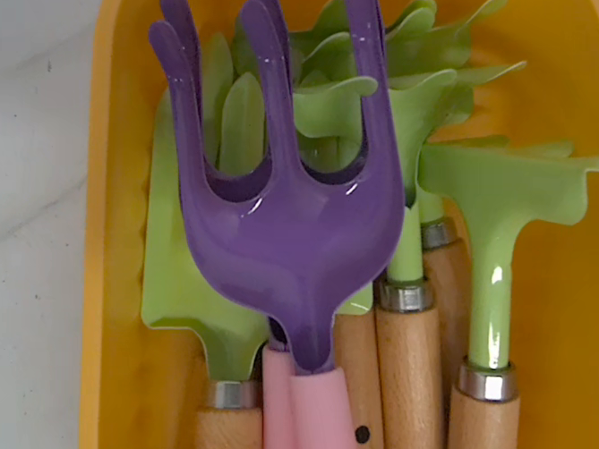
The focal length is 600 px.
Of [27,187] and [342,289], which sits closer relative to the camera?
[342,289]

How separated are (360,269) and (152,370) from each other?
9.3cm

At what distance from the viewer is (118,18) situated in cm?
17.1

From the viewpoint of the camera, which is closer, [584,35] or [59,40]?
[584,35]

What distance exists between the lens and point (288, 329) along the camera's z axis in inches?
7.33

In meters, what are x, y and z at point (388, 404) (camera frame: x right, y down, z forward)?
(0.032, 0.061, 0.224)

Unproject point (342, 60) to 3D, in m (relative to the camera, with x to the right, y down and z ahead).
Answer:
(0.015, -0.054, 0.207)

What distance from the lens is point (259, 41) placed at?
18.2cm

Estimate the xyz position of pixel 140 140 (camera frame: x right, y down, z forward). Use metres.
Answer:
(-0.054, -0.027, 0.199)

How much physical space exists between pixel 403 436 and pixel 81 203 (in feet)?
0.474

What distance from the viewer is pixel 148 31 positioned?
0.185 meters

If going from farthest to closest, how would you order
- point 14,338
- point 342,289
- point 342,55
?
point 14,338, point 342,55, point 342,289

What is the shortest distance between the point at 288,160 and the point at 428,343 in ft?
0.271

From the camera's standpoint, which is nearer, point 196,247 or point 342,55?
point 196,247

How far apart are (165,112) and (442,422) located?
144 millimetres

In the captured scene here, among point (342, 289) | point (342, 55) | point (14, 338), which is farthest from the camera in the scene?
point (14, 338)

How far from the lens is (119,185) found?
7.18 inches

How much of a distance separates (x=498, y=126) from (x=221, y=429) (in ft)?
0.490

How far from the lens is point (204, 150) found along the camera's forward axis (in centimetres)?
18.8

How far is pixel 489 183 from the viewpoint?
0.194 m

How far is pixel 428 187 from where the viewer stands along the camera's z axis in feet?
0.711

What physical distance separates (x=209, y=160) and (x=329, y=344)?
0.070 metres

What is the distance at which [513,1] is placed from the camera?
20.5 cm
